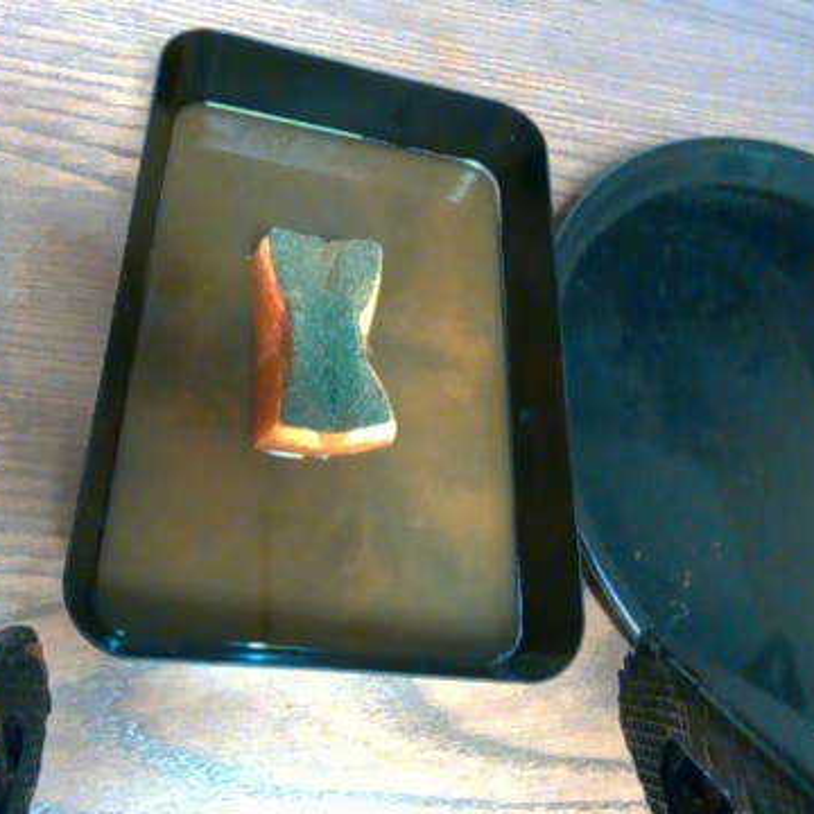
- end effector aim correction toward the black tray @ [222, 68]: left 2.1 inches, then up 2.5 inches
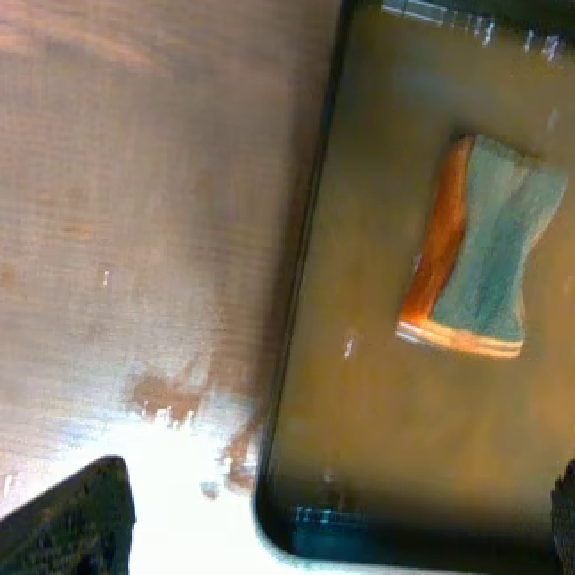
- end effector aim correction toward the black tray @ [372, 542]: right 0.5 inches, then down 6.1 inches
